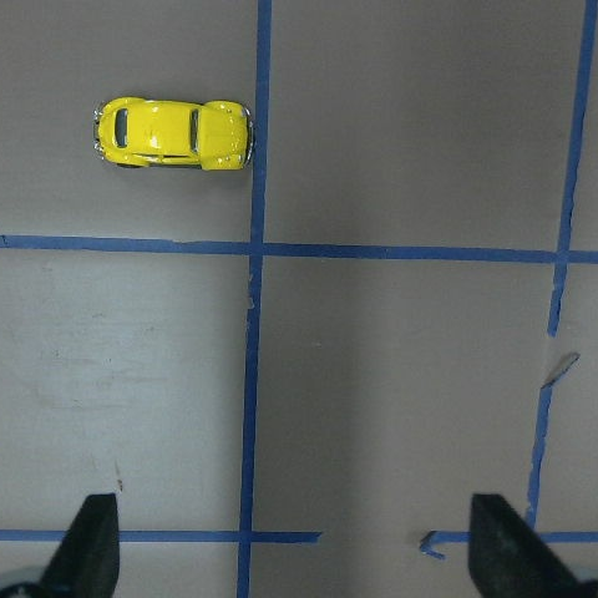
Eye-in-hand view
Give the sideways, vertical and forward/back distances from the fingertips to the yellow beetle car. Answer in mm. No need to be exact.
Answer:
86 left / 148 up / 257 forward
